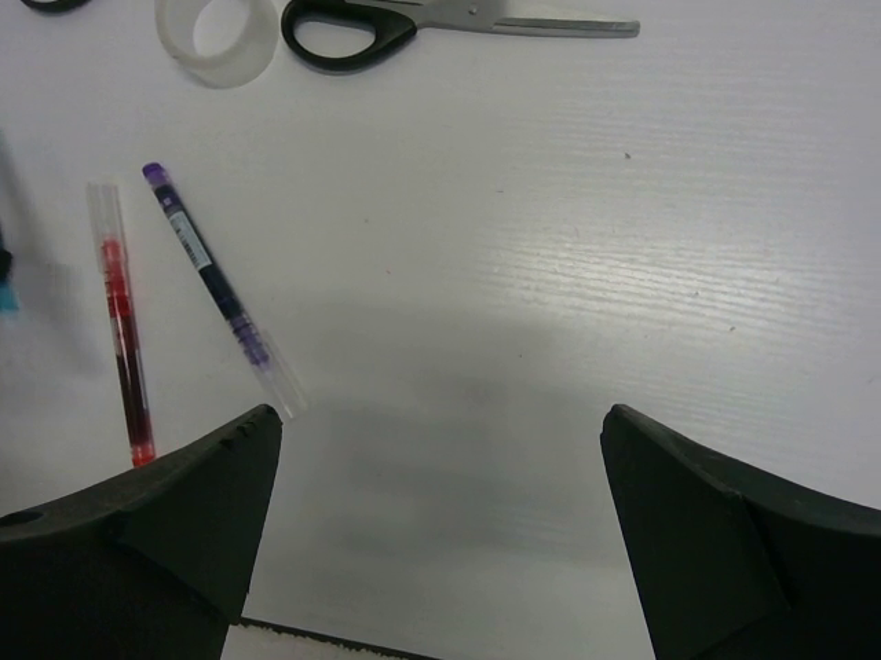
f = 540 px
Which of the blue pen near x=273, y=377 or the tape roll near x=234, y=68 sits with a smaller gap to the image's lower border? the blue pen
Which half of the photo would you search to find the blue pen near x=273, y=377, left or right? left
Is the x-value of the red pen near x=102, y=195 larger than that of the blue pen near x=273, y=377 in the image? no
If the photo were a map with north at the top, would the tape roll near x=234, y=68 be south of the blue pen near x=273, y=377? no
